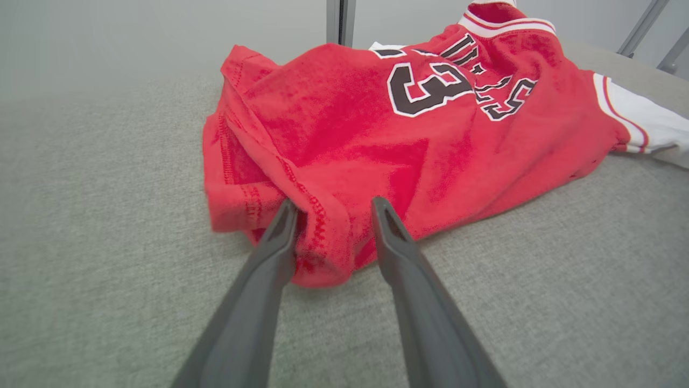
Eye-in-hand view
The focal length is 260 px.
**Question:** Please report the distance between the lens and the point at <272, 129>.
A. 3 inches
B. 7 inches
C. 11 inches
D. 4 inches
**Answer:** B

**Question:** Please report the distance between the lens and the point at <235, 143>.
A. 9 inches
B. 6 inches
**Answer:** B

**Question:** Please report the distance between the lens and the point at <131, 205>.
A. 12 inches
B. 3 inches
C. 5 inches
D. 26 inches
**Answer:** C

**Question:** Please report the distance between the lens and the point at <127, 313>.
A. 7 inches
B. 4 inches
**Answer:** B

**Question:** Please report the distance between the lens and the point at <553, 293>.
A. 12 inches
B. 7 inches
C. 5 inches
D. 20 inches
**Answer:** C

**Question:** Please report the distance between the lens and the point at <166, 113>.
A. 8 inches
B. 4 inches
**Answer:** A

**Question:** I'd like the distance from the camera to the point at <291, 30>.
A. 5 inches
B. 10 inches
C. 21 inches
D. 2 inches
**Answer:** C

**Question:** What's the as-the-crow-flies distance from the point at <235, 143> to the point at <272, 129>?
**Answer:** 1 inch

